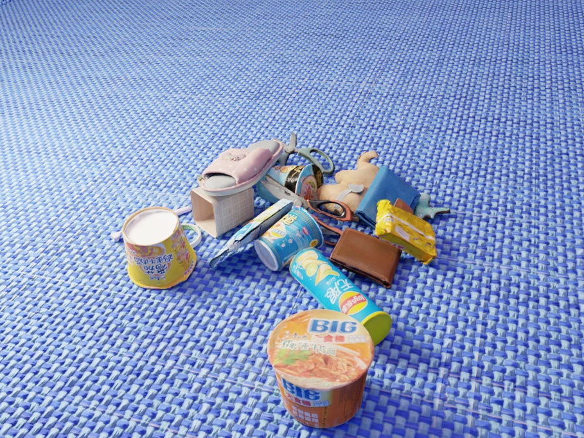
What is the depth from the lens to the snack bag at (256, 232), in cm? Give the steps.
Edge pixels: (209, 264), (290, 200)
Real size parallel to the image plane ≈ 20.5 cm
Size in pixels = √((290 − 209)² + (264 − 200)²) = 103 px
Focal length ≈ 590 px
Distance from the camera = focal length × real size ÷ size in pixels = 590 × 20.5 ÷ 103 = 117.4 cm
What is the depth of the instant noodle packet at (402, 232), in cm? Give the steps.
Edge pixels: (376, 215), (436, 251)
Real size parallel to the image plane ≈ 13.4 cm
Size in pixels = √((436 − 376)² + (251 − 215)²) = 70 px
Distance from the camera = focal length × real size ÷ size in pixels = 590 × 13.4 ÷ 70 = 112.9 cm
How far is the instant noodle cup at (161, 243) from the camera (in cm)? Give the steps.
Edge pixels: (160, 206), (160, 289)
Real size parallel to the image plane ≈ 16.0 cm
Size in pixels = 289 − 206 = 83 px
Distance from the camera = focal length × real size ÷ size in pixels = 590 × 16.0 ÷ 83 = 113.7 cm
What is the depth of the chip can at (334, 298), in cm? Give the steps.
Edge pixels: (295, 255), (385, 337)
Real size parallel to the image plane ≈ 21.0 cm
Size in pixels = √((385 − 295)² + (337 − 255)²) = 122 px
Distance from the camera = focal length × real size ÷ size in pixels = 590 × 21.0 ÷ 122 = 101.6 cm
